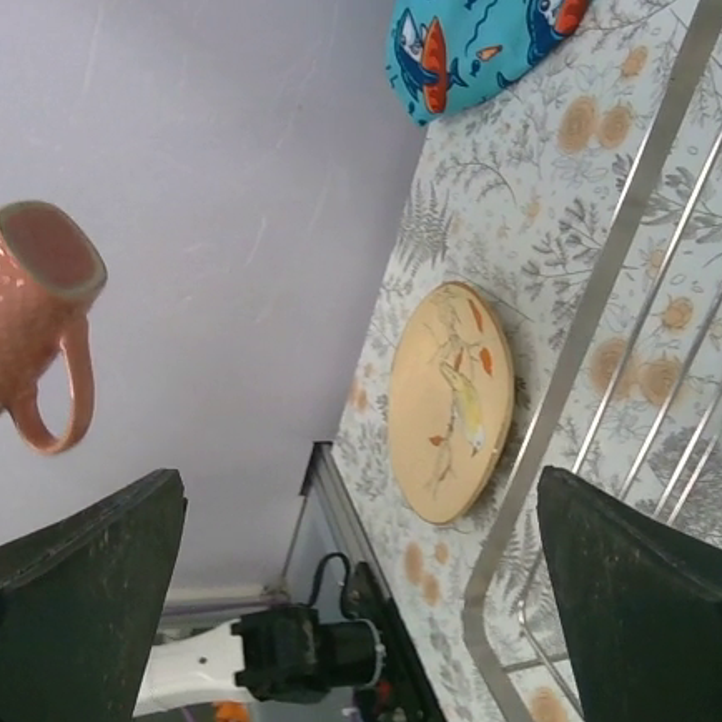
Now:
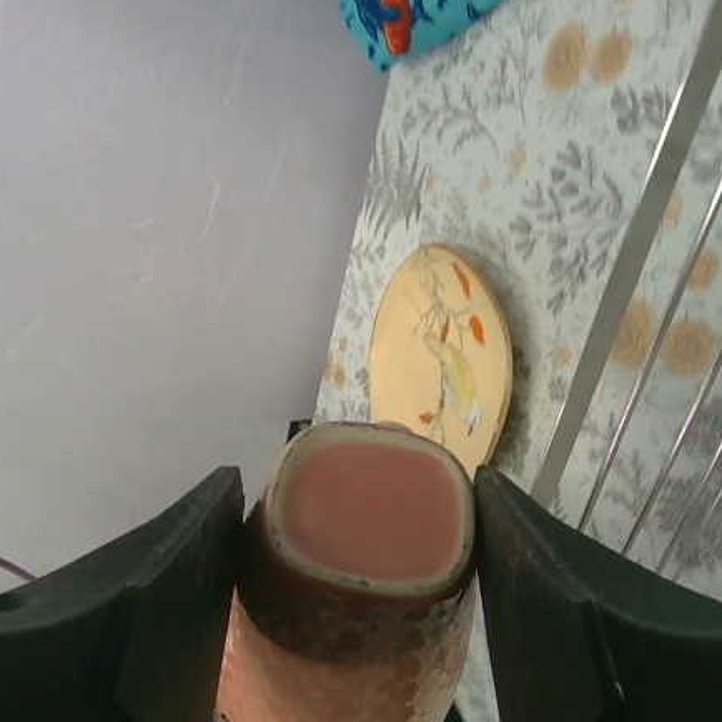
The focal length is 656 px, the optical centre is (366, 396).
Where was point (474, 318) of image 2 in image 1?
[484, 350]
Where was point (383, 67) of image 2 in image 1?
[421, 122]
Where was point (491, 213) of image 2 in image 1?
[506, 257]
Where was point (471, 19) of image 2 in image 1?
[501, 86]
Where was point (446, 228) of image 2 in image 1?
[467, 269]
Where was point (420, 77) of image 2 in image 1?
[453, 133]
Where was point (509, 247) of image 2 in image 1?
[520, 288]
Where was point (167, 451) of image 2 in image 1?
[196, 459]
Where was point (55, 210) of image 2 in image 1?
[119, 230]
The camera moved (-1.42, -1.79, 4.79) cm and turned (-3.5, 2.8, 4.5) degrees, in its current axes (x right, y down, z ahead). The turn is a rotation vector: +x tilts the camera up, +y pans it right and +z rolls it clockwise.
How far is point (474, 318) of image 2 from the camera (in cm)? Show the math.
In image 1: (484, 350)
Lens distortion: small
Corrected for the turn = (484, 350) rotated by (3.5, -2.8, -4.5) degrees = (446, 302)
Shift in x = 446 - 474 = -28 px
Pixels from centre = 446 - 366 = 80 px
Depth = (focal length * move right - pixels from centre * move ahead) / shift = (656 * (-1.42) - 80 * 4.79) / (-28) = (-931.52 - 383.2) / (-28) = -1314.72 / (-28) = 47.0 cm
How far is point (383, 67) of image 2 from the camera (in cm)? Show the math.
In image 1: (421, 122)
Lens distortion: small
Corrected for the turn = (421, 122) rotated by (3.5, -2.8, -4.5) degrees = (366, 72)
Shift in x = 366 - 383 = -17 px
Pixels from centre = 366 - 366 = 0 px
Depth = (focal length * move right - pixels from centre * move ahead) / shift = (656 * (-1.42) - 0 * 4.79) / (-17) = (-931.52 - 0) / (-17) = -931.52 / (-17) = 54.8 cm
